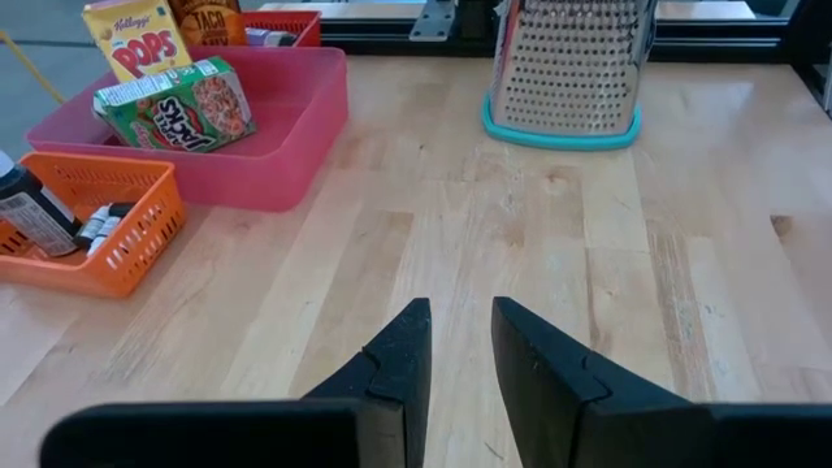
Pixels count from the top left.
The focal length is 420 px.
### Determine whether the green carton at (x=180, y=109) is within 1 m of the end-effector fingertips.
yes

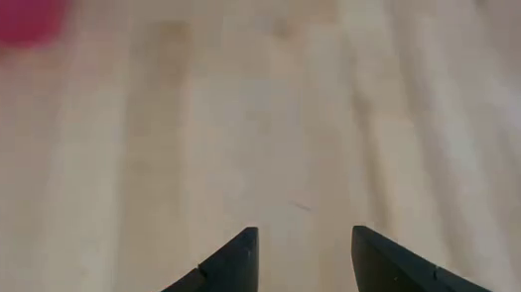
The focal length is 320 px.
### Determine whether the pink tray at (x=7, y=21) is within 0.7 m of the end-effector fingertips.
yes

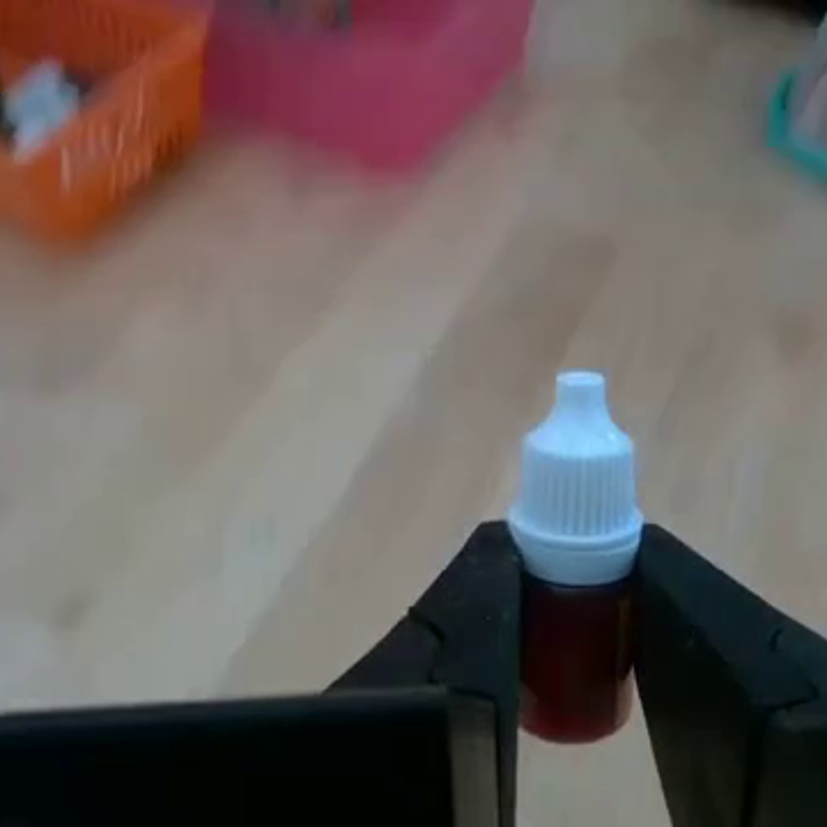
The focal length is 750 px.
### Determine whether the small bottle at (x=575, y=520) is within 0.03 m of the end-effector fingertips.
yes

